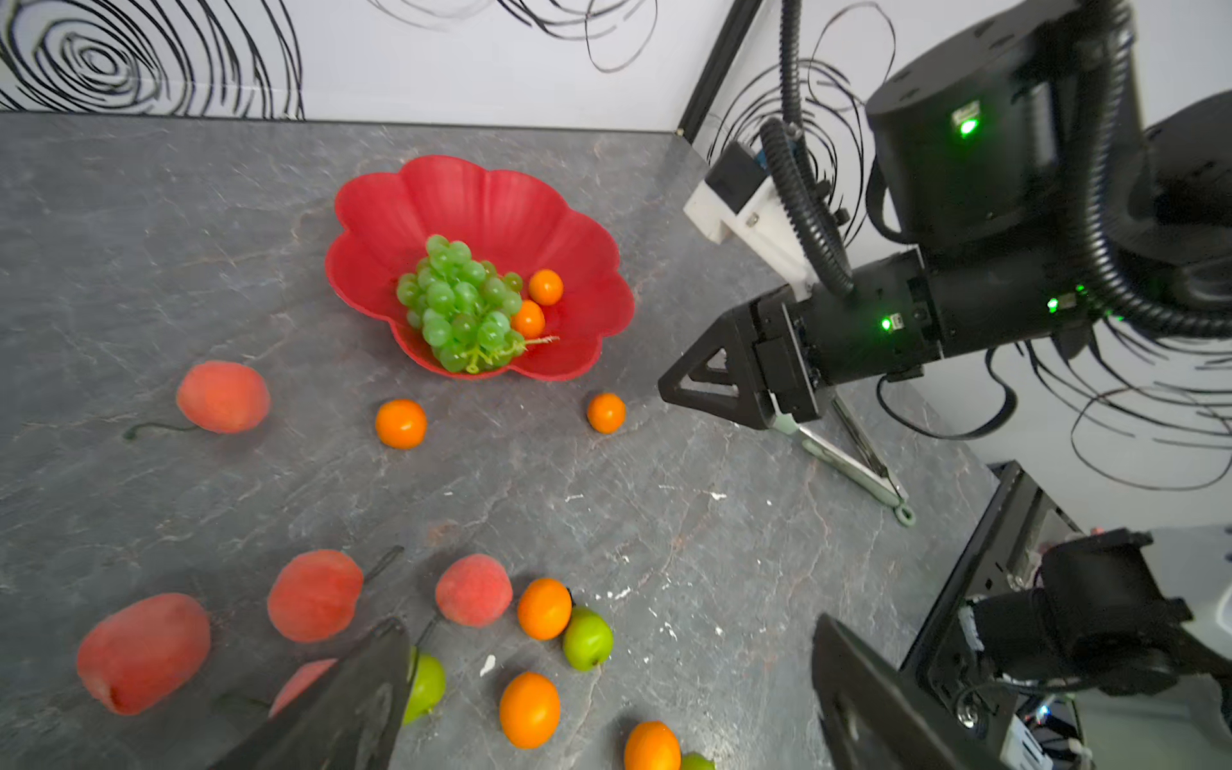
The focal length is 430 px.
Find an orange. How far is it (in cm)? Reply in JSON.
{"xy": [532, 699], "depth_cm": 23.4}
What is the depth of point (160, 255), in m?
0.318
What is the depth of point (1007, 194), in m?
0.164
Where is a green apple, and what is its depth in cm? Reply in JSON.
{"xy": [588, 634], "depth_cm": 26.1}
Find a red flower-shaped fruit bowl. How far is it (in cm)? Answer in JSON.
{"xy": [494, 210], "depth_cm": 44.4}
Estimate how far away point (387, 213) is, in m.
0.375
